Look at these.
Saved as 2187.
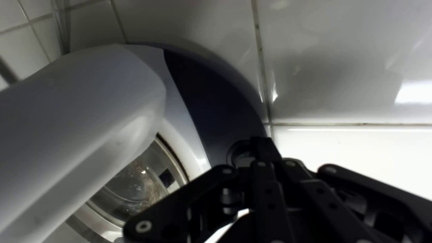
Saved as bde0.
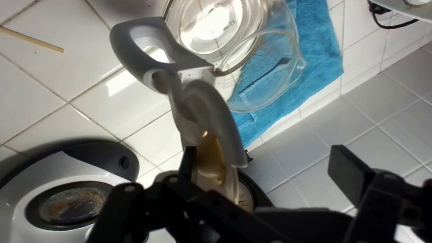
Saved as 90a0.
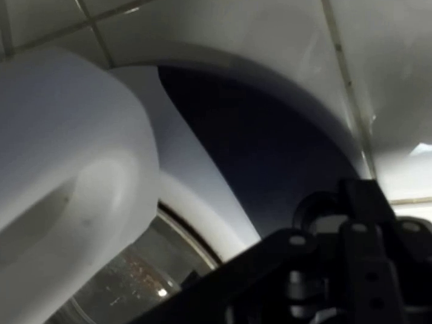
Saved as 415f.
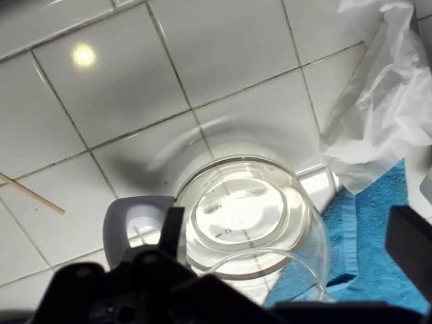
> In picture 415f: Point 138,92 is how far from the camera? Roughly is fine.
around 36 cm
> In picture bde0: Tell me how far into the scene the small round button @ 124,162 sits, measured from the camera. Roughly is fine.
around 42 cm
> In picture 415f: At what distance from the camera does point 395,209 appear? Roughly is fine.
around 15 cm
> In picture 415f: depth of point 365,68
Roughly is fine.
around 35 cm
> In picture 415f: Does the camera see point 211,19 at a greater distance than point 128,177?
no
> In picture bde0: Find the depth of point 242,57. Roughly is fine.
around 40 cm
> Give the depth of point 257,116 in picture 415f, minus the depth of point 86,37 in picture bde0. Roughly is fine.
8 cm
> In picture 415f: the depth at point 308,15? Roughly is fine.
around 34 cm
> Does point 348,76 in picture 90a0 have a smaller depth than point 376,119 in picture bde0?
yes
